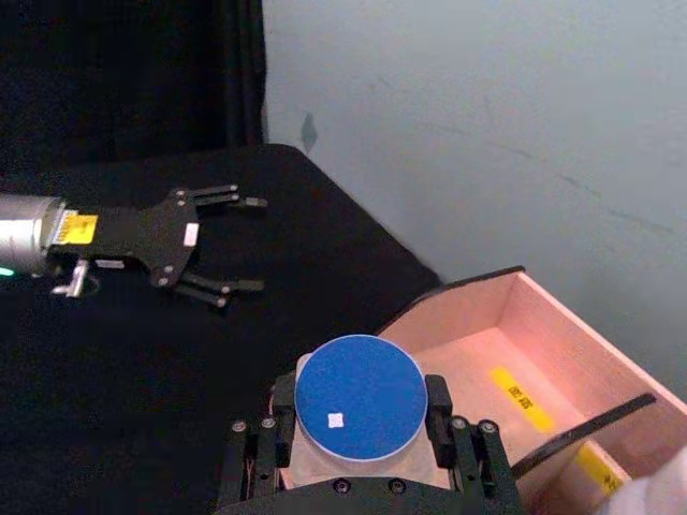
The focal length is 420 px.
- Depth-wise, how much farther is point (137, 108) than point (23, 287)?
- 13.3 inches
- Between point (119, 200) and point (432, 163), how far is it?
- 17.8 inches
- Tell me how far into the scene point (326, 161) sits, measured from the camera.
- 28.3 inches
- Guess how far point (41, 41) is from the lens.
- 26.3 inches
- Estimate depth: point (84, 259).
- 11.6 inches
